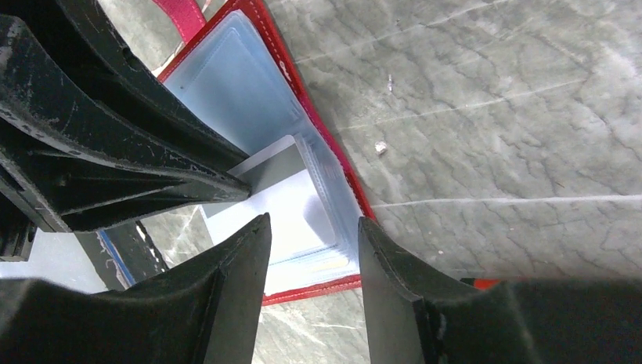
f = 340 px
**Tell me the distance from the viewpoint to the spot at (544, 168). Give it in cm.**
12.6cm

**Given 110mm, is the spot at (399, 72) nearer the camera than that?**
no

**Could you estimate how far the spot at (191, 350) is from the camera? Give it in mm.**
62mm

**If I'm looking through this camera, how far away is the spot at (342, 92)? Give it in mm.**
159mm

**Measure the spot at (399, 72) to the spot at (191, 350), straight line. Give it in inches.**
4.9in

